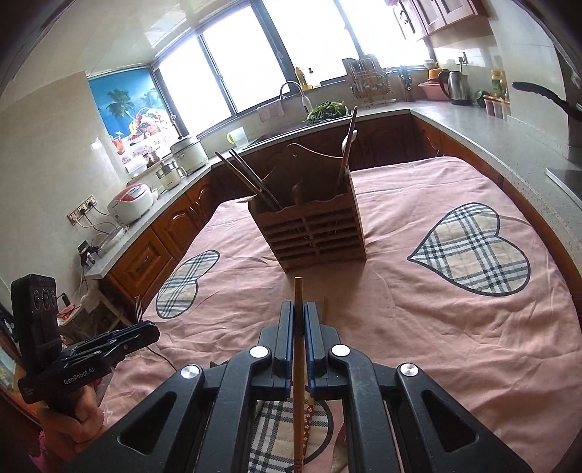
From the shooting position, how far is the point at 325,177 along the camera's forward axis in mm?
318

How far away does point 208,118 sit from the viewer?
6.460 feet

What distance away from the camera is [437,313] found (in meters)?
0.22

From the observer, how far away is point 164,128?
183.9 cm

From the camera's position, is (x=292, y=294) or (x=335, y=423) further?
(x=292, y=294)

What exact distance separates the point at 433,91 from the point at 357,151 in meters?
0.80

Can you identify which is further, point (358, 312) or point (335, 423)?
point (358, 312)

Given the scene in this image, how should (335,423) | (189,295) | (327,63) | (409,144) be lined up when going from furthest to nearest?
(327,63) → (409,144) → (189,295) → (335,423)

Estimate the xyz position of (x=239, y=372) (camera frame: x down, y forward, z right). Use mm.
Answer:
(40, 64, -19)

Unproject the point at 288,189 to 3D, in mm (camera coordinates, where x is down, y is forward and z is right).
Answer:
(-94, 340, -12)

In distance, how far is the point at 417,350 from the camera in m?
0.20

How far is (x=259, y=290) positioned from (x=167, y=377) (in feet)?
0.73

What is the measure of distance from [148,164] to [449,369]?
218.6 cm

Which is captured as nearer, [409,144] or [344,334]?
[344,334]

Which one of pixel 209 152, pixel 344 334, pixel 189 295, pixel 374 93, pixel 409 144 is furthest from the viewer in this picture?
pixel 209 152

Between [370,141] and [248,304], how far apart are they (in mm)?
1231

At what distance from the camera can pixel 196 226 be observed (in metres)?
1.37

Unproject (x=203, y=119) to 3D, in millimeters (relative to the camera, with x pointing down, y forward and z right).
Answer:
(-1410, 1983, -1006)

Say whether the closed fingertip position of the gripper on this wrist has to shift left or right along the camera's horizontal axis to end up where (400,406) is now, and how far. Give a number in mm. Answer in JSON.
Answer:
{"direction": "right", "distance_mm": 32}

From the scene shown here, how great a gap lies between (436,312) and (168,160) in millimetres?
1976

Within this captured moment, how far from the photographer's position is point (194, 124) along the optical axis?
79.97 inches

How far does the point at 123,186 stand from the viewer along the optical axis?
131.1 cm

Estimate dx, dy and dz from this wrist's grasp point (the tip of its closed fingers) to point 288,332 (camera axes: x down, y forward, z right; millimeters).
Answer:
(-2, -38, -4)

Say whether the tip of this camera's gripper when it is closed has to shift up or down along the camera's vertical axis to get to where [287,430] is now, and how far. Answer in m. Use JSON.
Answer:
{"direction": "down", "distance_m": 0.155}

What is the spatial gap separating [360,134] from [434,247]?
1.12 meters

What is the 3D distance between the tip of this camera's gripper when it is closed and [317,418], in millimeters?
149

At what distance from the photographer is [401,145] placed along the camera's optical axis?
1136 millimetres
